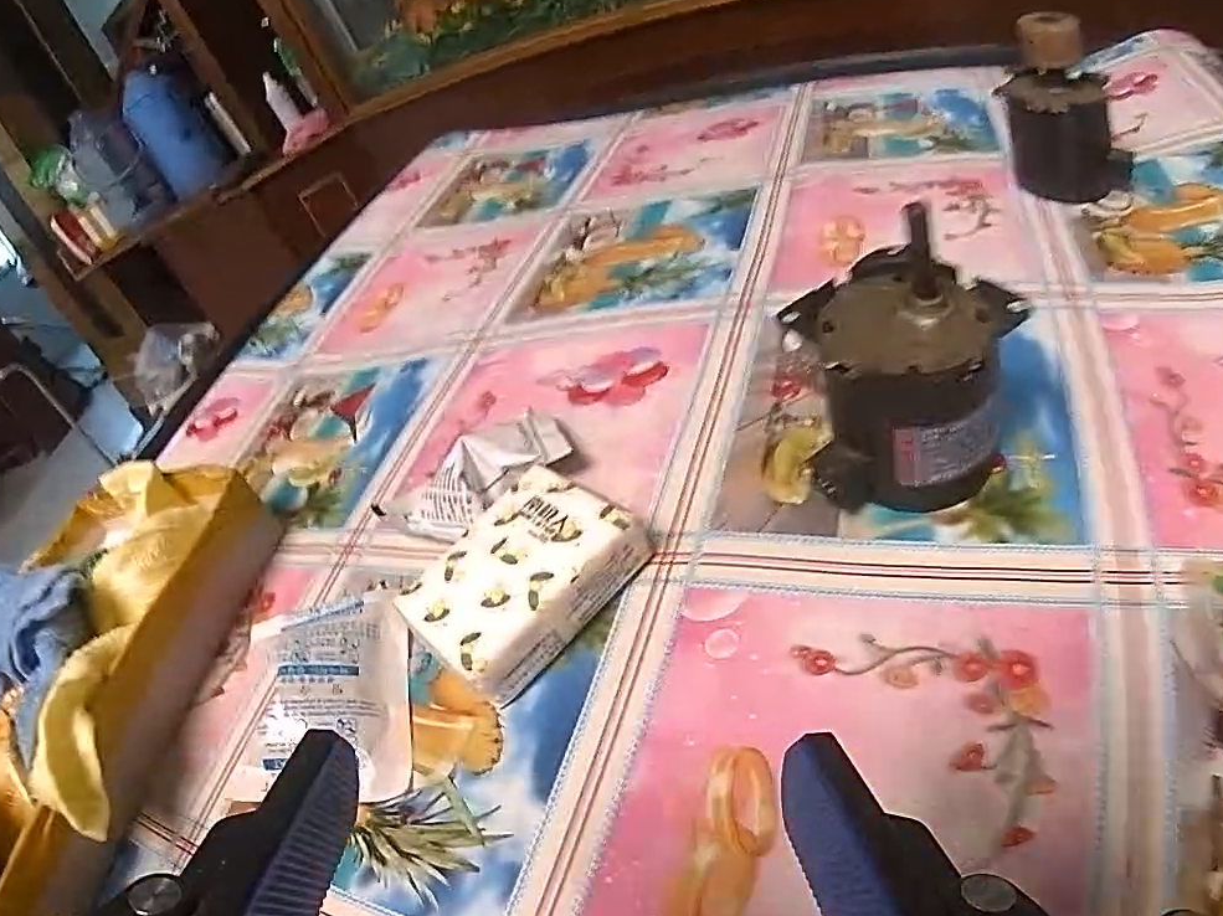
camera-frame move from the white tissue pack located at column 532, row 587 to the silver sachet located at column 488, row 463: 0.019m to the left, 0.043m up and 0.056m forward
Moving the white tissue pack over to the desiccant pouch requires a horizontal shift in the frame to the left.
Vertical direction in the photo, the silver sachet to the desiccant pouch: down.
